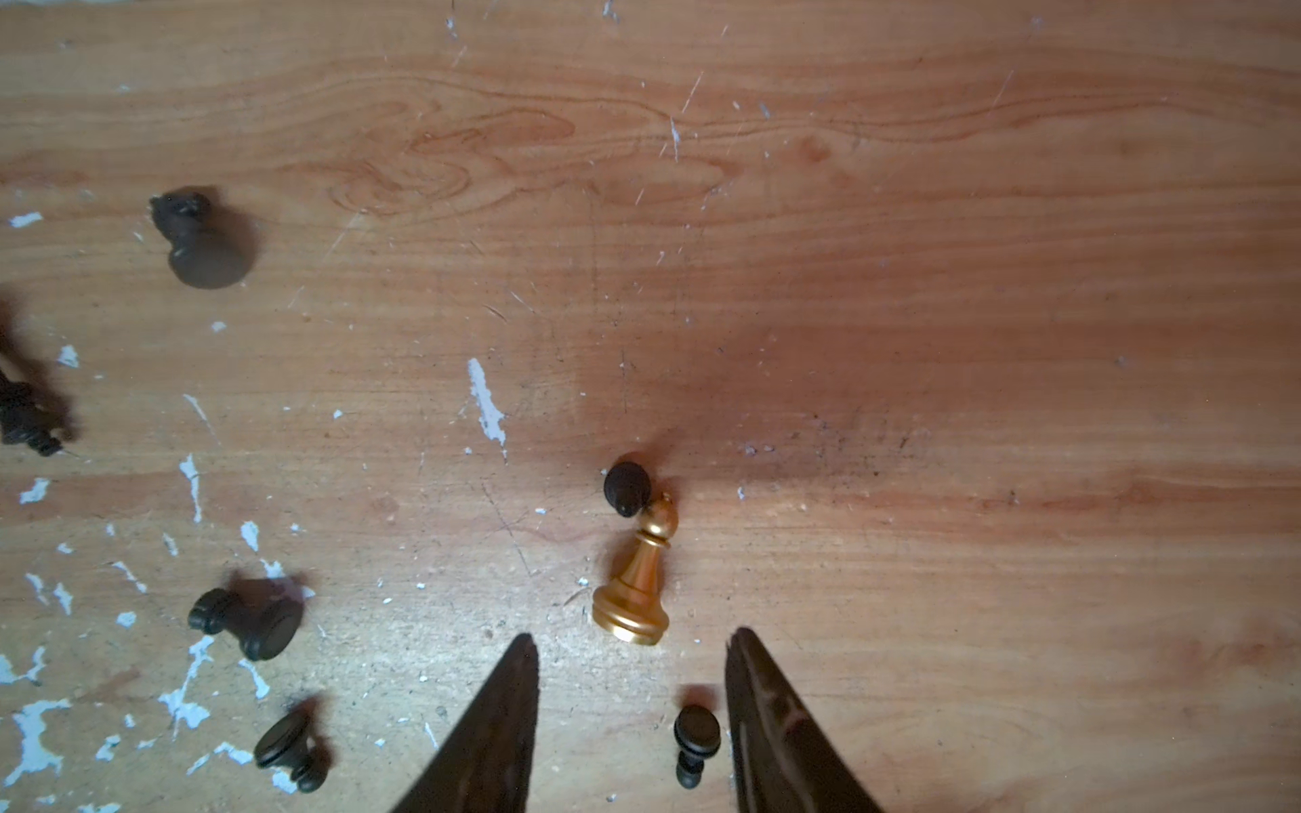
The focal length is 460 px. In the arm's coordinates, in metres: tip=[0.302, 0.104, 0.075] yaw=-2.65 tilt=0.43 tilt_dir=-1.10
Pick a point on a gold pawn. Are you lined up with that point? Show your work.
Gold pawn: pixel (630, 614)
Where the gripper would land: (636, 558)
Offset right in the image: about -0.002 m
Offset up in the image: about -0.014 m
Image right, in the arm's axes = (cos(yaw), sin(yaw)) = (cos(-2.65), sin(-2.65)) = (-0.882, -0.472)
Image up, in the arm's axes = (-sin(yaw), cos(yaw)) = (0.472, -0.882)
Move = offset right * image right + offset up * image up = -0.002 * (-0.882, -0.472) + (-0.014) * (0.472, -0.882) = (-0.005, 0.013) m
Goal = tip + move = (0.302, 0.104) + (-0.005, 0.013) = (0.297, 0.117) m
Length of the move = sqrt((-0.005)^2 + 0.013^2) = 0.014 m
Lined up (within 0.02 m)? 0.014 < 0.02, so yes
